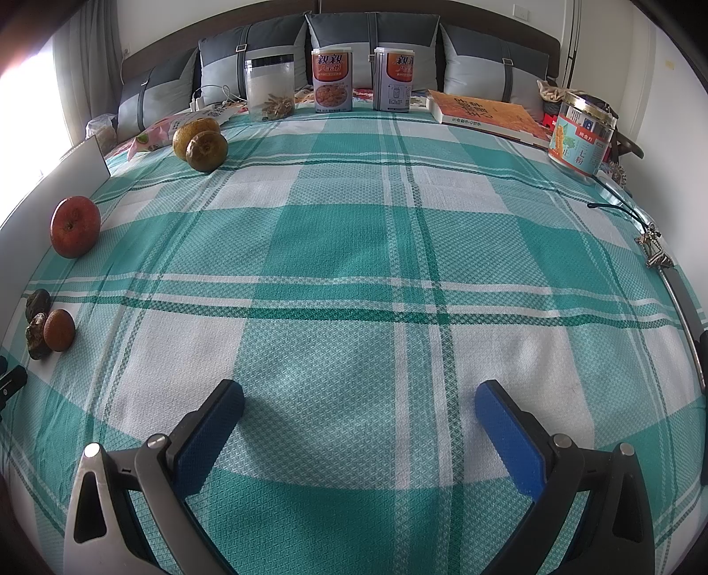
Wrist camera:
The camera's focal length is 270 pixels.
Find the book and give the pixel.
(486,113)
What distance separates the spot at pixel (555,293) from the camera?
About 14.0 cm
